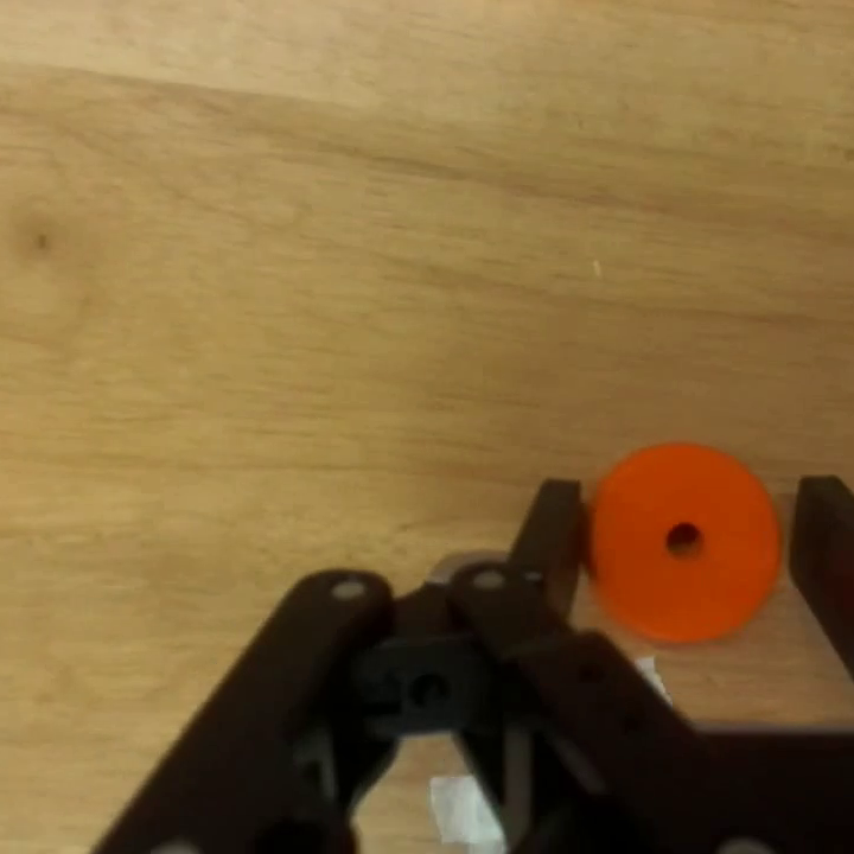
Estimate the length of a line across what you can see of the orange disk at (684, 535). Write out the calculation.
True span ≈ 3.7 cm
Edges: (684, 444), (684, 641)
Span in pixels = 641 - 444 = 197 px
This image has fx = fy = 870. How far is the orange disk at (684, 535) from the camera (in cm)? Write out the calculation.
Distance = focal length · true span / span in pixels = 870 · 3.7 / 197 = 16.3 cm
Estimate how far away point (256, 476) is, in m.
0.164
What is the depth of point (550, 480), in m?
0.159
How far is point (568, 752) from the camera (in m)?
0.088
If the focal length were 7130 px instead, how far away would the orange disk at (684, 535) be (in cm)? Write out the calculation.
Distance = focal length · true span / span in pixels = 7130 · 3.7 / 197 = 133.9 cm
